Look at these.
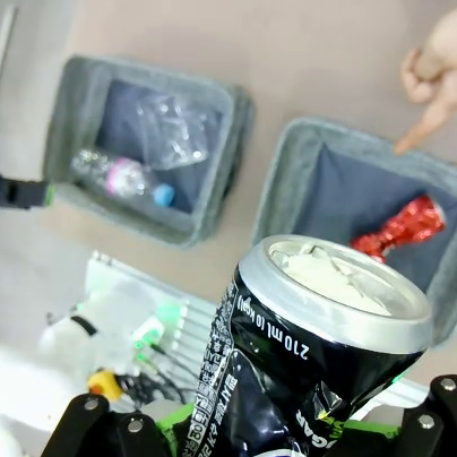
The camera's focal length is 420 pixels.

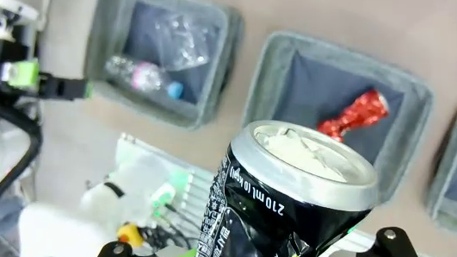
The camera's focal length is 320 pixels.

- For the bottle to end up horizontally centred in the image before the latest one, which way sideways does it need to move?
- Right
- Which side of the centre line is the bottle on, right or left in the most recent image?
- Left
